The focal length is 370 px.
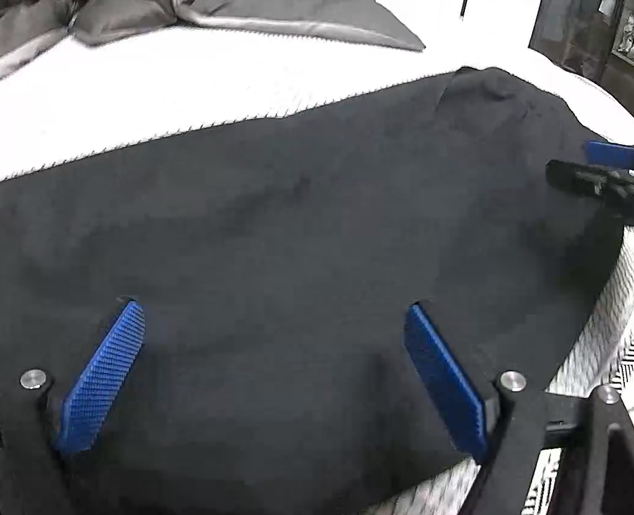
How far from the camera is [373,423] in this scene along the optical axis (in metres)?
0.14

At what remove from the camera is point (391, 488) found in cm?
11.8

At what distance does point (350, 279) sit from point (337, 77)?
347 mm

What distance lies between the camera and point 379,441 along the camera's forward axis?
0.13 m

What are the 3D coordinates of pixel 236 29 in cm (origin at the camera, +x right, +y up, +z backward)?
(-14.1, 41.2, -58.4)

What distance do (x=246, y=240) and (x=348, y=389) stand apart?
9.4 cm

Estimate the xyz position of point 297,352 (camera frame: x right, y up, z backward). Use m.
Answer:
(-0.008, -0.040, -0.153)

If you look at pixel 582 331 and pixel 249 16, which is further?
pixel 249 16

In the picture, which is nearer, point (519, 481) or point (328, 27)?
point (519, 481)

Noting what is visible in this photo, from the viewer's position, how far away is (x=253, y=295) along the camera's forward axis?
170 millimetres

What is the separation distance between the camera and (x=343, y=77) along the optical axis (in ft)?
1.44

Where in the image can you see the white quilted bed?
(163,123)

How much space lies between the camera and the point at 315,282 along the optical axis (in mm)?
180

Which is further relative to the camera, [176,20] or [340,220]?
[176,20]

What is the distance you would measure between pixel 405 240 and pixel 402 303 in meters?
0.04

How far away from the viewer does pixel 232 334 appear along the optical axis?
154 millimetres

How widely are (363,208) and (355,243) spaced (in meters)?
0.03

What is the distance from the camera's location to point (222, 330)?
0.15m
